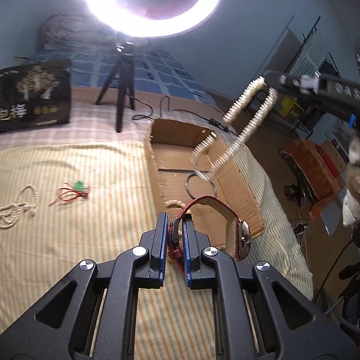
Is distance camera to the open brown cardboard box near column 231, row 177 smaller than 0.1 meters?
no
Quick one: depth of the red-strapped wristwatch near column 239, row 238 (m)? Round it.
0.11
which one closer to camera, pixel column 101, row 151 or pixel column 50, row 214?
pixel column 50, row 214
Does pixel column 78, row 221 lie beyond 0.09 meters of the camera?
yes
